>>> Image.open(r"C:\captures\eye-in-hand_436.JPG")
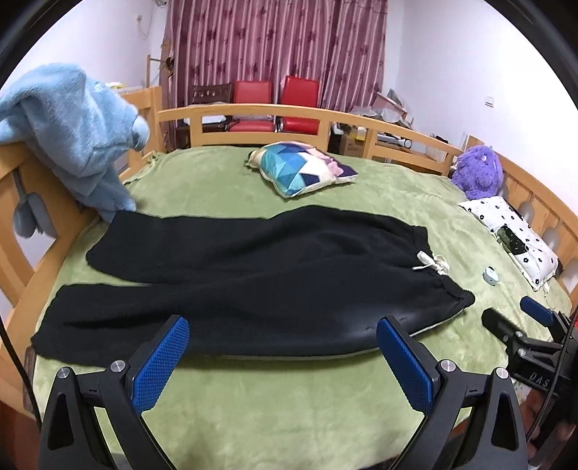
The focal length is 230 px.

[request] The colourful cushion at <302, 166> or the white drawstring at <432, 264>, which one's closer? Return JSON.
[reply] {"answer": "white drawstring"}
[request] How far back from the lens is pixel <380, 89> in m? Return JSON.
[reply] {"answer_m": 2.095}
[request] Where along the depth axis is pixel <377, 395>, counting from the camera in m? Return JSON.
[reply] {"answer_m": 0.264}
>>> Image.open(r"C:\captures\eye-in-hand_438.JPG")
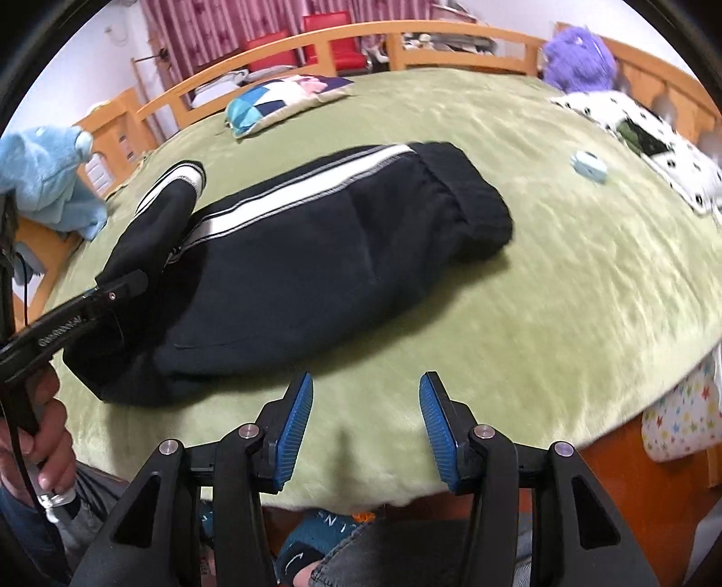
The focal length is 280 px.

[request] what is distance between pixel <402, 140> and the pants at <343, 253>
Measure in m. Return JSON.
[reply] {"answer_m": 0.304}
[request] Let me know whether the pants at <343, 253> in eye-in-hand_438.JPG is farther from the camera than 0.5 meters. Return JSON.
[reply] {"answer": false}
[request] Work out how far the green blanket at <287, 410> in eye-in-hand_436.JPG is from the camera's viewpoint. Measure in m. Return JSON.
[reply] {"answer_m": 0.243}
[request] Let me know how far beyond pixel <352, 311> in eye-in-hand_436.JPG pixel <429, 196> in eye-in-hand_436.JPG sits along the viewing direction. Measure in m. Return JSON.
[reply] {"answer_m": 0.586}
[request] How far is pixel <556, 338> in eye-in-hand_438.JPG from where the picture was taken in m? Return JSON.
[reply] {"answer_m": 0.177}
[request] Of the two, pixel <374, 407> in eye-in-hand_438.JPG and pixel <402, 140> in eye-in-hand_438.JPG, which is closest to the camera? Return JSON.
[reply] {"answer": "pixel <374, 407> in eye-in-hand_438.JPG"}
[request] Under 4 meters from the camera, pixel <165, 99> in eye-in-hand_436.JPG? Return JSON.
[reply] {"answer": true}
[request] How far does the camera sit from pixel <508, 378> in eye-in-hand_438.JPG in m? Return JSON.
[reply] {"answer_m": 0.169}
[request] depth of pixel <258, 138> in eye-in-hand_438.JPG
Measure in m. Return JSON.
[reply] {"answer_m": 0.528}
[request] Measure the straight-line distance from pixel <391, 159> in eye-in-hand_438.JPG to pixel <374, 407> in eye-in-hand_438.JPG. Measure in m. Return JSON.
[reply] {"answer_m": 0.225}
